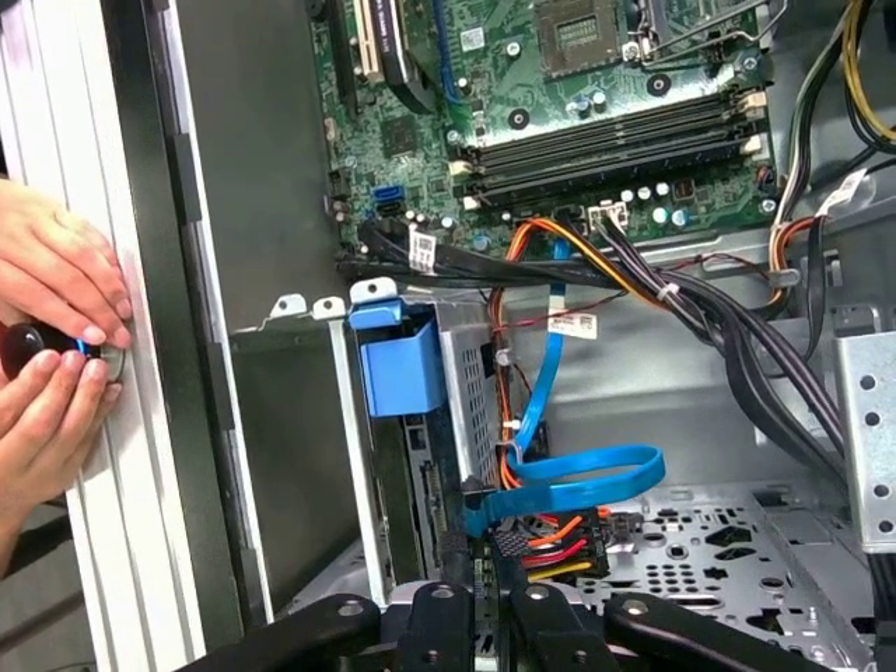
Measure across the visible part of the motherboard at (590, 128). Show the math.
True size ≈ 24.4 cm
Edges: (325, 128), (767, 128)
Apparent size = 767 - 325 = 442 px
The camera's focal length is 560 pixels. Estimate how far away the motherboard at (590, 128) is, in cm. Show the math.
Depth = focal length × true size / apparent size = 560 × 24.4 / 442 = 30.9 cm
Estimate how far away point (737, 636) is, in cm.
9.8
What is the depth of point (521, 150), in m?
0.31
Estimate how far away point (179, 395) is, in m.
0.20
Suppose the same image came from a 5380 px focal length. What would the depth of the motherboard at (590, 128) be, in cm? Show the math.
Depth = focal length × true size / apparent size = 5380 × 24.4 / 442 = 297.0 cm
